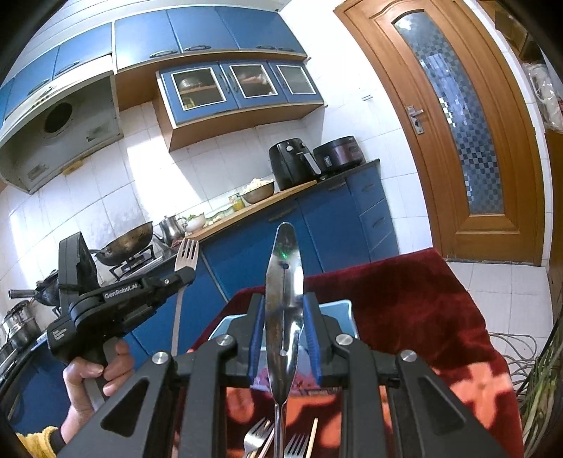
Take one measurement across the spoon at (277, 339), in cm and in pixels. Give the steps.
Real size ~ 1.8 cm
Endpoints: (265, 339), (299, 340)
Apparent size = sqrt((299 - 265)**2 + (340 - 339)**2) = 34 px
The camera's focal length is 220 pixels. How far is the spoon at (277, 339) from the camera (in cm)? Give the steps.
Depth = focal length * real size / apparent size = 220 * 1.8 / 34 = 11.6 cm
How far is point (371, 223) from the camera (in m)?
1.26
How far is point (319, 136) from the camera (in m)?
1.56
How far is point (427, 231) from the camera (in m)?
1.24
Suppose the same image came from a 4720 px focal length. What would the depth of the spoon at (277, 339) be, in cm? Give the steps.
Depth = focal length * real size / apparent size = 4720 * 1.8 / 34 = 249.9 cm
